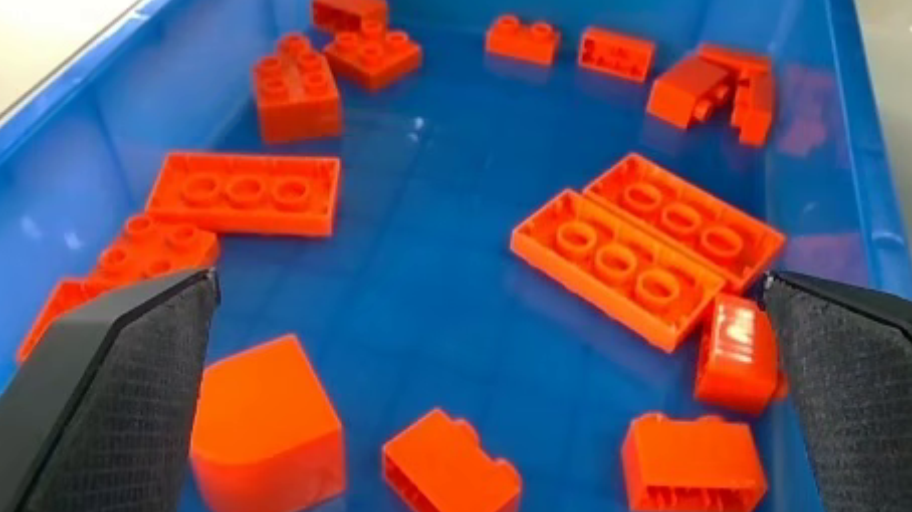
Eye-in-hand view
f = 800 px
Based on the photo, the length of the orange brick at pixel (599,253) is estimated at 0.06 meters.
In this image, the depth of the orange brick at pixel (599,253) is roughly 0.23 meters.
